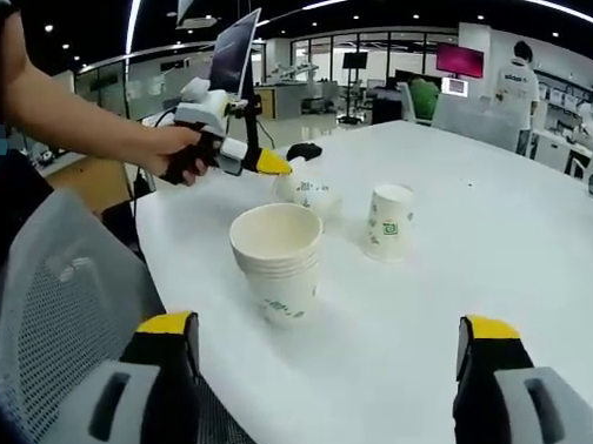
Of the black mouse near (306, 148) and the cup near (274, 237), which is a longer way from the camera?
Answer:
the black mouse
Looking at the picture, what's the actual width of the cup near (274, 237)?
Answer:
5.9 centimetres
